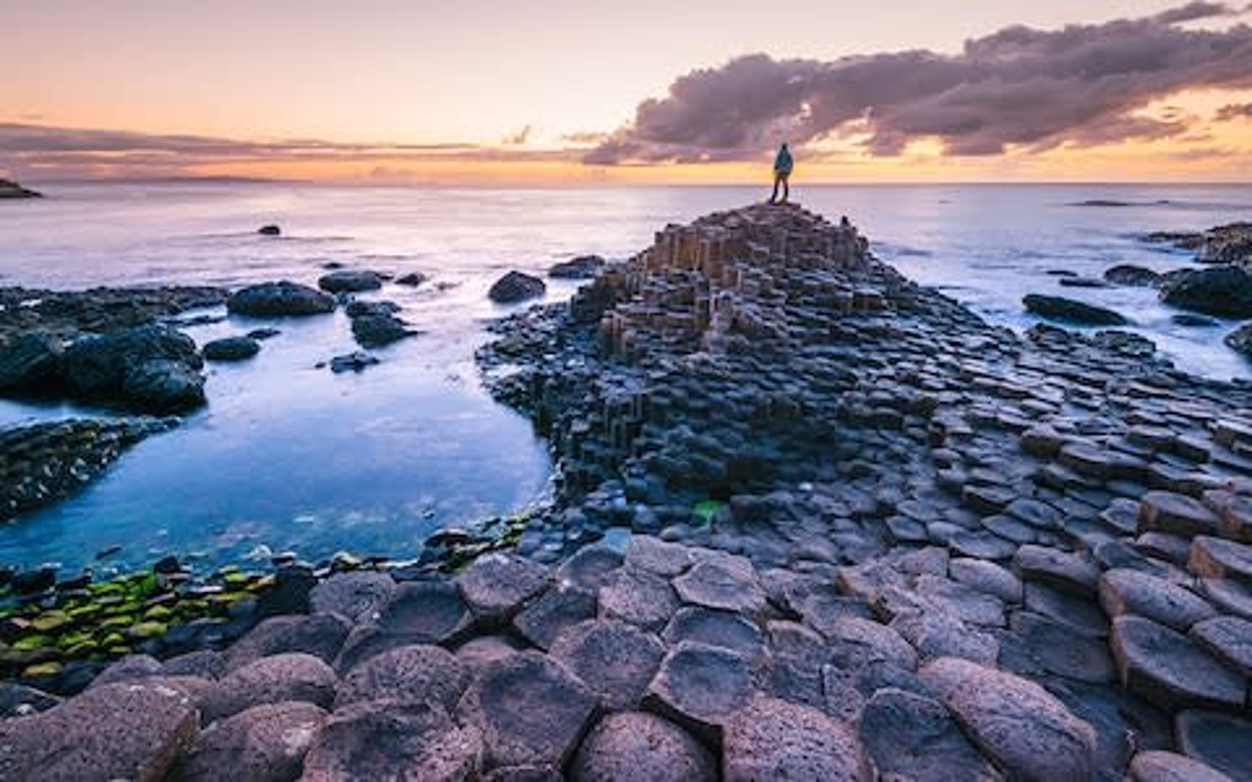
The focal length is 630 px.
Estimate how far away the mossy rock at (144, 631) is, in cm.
560.9
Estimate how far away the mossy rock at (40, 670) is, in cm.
505.5
